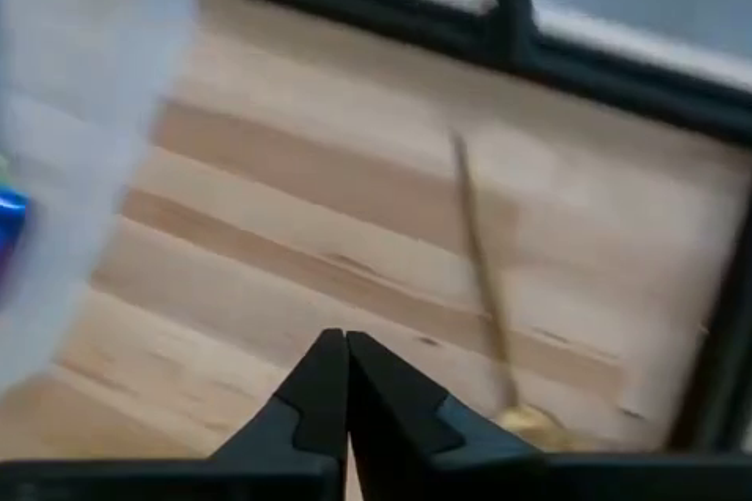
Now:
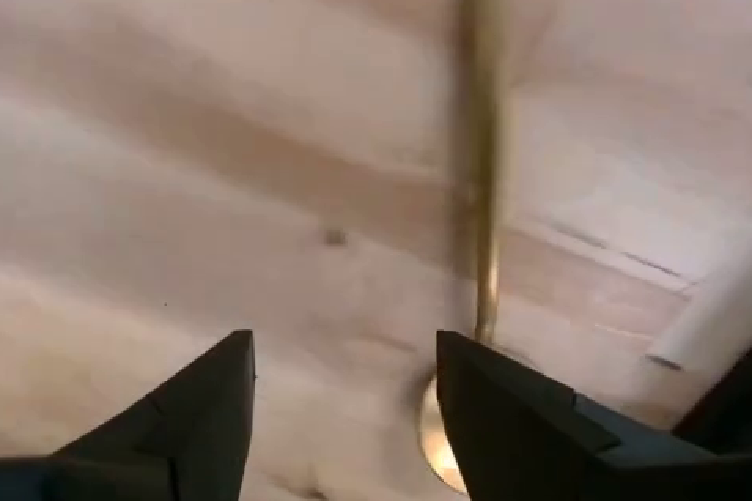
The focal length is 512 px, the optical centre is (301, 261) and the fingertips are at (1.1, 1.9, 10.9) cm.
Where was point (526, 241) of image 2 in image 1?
[522, 337]
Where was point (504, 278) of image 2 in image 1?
[518, 359]
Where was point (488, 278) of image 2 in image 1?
[510, 360]
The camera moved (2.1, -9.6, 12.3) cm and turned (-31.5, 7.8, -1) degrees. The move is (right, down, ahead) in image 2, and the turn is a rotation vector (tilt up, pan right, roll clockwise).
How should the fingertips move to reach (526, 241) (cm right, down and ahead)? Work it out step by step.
Same point in image 1: (522, 337)
Lens distortion: small
Corrected for the turn = (522, 337) rotated by (31.5, -7.8, 1) degrees = (456, 50)
Parallax in y = 50 − 241 = -191 px
Pixels from centre = 50 − 261 = -211 px
Depth = (focal length × move down − pixels from centre × move ahead) / parallax = (512 × (-9.6) − (-211) × 12.3) / (-191) = (-4915.2 − (-2595.3)) / (-191) = -2319.9 / (-191) = 12.1 cm
Right of the camera = (x − centre x) × depth / focal length = (526 − 301) × 12.1 / 512 = 5.3 cm
Down from the camera = (y − centre y) × depth / focal length = (241 − 261) × 12.1 / 512 = -0.5 cm
Offset = (right, down, depth) − fingertips = (5.3, -0.5, 12.1) − (1.1, 1.9, 10.9) = (4.2, -2.4, 1.2) cm
Between the fingers? no
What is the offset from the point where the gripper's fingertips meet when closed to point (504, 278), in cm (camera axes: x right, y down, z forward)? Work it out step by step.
Same point in image 1: (518, 359)
Lens distortion: small
Corrected for the turn = (518, 359) rotated by (31.5, -7.8, 1) degrees = (447, 73)
Parallax in y = 73 − 278 = -205 px
Pixels from centre = 73 − 261 = -188 px
Depth = (focal length × move down − pixels from centre × move ahead) / parallax = (512 × (-9.6) − (-188) × 12.3) / (-205) = (-4915.2 − (-2312.4)) / (-205) = -2602.8 / (-205) = 12.7 cm
Right of the camera = (x − centre x) × depth / focal length = (504 − 301) × 12.7 / 512 = 5.0 cm
Down from the camera = (y − centre y) × depth / focal length = (278 − 261) × 12.7 / 512 = 0.4 cm
Offset = (right, down, depth) − fingertips = (5.0, 0.4, 12.7) − (1.1, 1.9, 10.9) = (3.9, -1.5, 1.8) cm
Between the fingers? no
